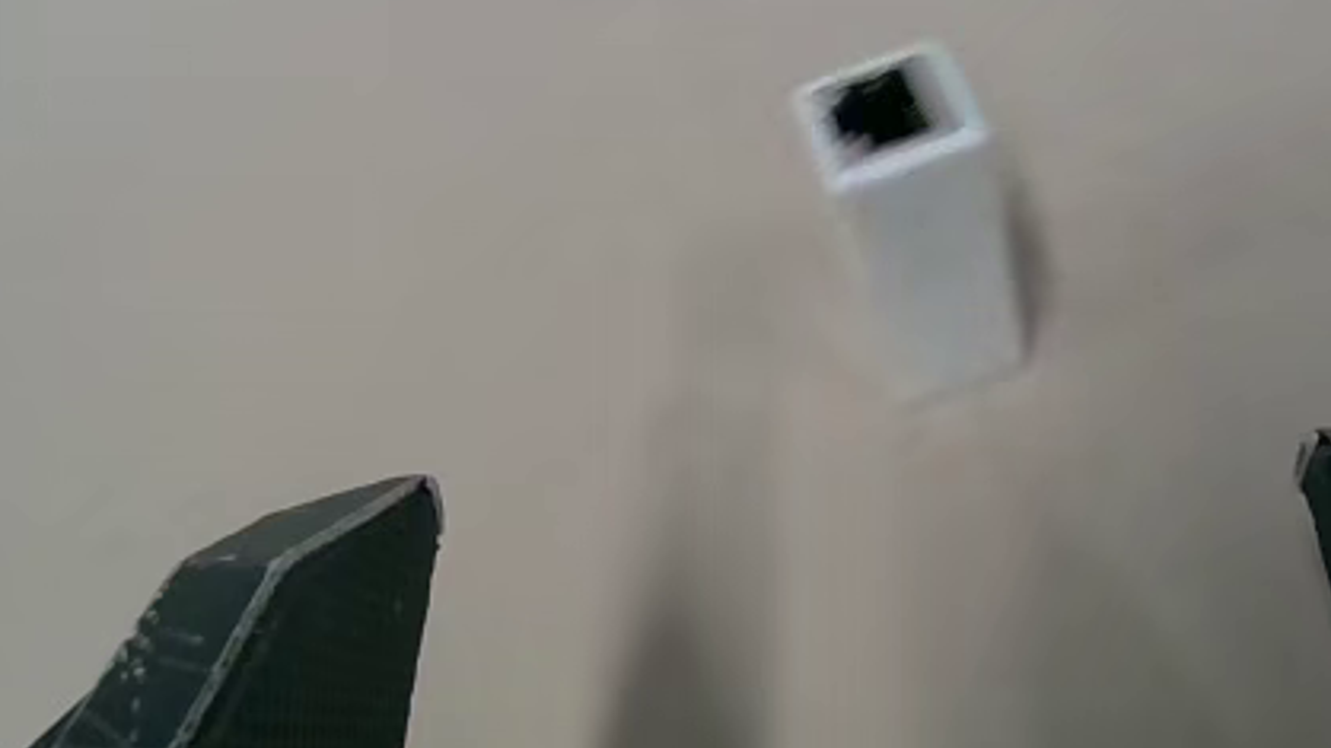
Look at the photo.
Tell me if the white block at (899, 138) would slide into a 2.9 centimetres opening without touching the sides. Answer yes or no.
Yes
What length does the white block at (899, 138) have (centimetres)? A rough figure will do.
Roughly 4 centimetres.
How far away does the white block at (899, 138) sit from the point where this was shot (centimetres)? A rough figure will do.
Estimated at 14 centimetres.
